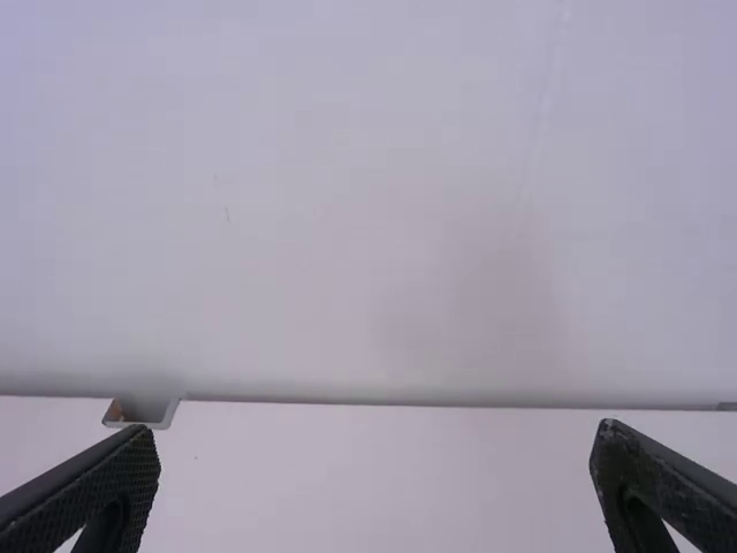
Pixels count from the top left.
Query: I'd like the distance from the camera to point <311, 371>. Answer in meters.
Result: About 0.429 m.
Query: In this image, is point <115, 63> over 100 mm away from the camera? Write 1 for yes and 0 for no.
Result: 1
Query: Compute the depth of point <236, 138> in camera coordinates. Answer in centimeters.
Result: About 28.7 cm.
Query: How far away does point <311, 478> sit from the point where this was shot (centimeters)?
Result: About 37.9 cm.
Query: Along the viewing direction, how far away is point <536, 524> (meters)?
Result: About 0.349 m.
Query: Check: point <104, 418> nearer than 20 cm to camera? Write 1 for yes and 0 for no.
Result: 0
